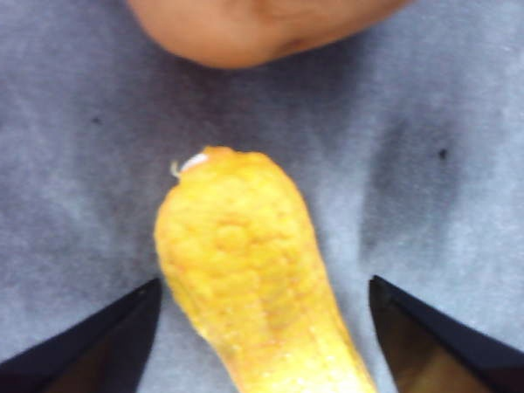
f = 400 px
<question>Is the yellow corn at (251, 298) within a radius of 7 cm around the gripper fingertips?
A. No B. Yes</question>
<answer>B</answer>
